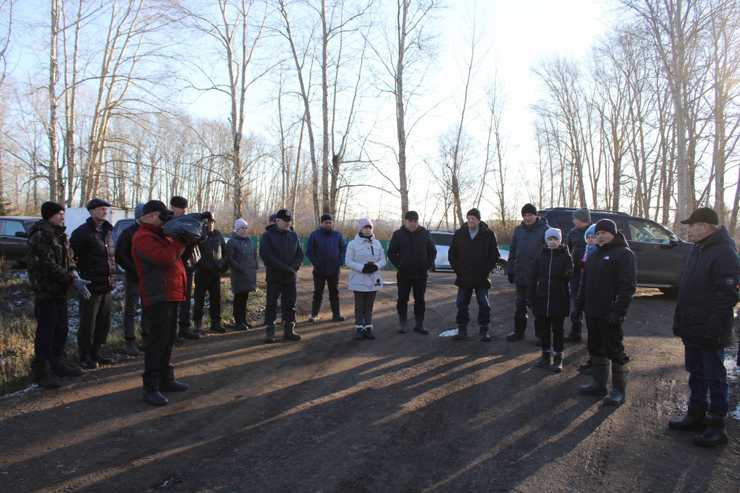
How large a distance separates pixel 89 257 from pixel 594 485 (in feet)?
19.7

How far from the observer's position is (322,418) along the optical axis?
4.38m

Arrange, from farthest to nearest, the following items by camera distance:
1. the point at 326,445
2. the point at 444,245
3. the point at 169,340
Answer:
the point at 444,245 > the point at 169,340 > the point at 326,445

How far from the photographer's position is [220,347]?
695 centimetres

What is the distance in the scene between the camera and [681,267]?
1151cm

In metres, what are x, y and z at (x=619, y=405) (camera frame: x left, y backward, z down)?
(-2.58, -4.80, 1.64)

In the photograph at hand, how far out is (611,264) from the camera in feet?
16.1

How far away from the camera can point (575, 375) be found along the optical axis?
579 centimetres

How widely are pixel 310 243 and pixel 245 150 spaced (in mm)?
45536

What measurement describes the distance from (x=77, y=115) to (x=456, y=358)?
19872 mm

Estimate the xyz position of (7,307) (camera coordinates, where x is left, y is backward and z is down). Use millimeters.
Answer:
(9602, -12305, 1608)

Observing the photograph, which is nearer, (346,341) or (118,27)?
(346,341)

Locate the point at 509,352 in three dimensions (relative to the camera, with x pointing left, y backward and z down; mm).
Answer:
(-2057, -6840, 1558)

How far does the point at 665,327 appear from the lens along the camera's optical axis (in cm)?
874

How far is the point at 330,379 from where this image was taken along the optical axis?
5500mm

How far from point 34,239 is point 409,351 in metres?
4.89

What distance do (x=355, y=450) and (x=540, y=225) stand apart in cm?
528

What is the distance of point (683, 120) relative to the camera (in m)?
16.0

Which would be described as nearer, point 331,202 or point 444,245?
point 444,245

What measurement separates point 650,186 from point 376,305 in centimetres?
3190

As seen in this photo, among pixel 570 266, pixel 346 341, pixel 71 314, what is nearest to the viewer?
pixel 570 266

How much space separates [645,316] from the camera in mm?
9656

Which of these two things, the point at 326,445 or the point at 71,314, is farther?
the point at 71,314
